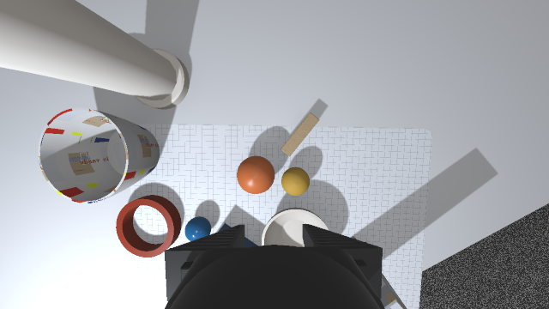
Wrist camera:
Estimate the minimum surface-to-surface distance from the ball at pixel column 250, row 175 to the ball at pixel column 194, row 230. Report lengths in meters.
0.083

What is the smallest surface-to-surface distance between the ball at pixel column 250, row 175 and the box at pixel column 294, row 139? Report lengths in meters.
0.025

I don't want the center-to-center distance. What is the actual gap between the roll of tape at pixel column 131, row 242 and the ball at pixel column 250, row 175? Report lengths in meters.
0.125

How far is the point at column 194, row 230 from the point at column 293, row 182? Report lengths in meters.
0.167

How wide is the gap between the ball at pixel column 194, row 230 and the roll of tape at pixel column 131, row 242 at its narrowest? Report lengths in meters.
0.018

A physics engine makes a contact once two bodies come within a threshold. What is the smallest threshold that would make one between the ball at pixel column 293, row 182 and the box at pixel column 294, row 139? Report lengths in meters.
0.017

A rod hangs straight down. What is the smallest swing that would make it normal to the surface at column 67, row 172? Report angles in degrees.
82

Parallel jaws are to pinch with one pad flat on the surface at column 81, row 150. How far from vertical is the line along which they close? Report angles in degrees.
79

